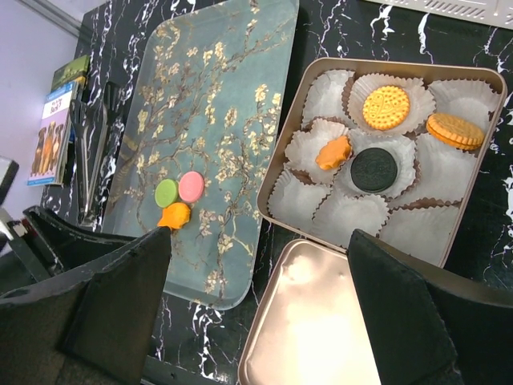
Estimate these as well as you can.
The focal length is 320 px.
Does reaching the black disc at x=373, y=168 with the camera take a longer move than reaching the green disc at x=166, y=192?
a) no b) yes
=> a) no
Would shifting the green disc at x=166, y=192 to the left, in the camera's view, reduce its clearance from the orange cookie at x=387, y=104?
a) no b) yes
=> a) no
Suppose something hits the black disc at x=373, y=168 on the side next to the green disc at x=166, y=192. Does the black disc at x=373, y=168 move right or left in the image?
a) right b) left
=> a) right
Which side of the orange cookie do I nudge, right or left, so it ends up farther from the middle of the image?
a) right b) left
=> b) left
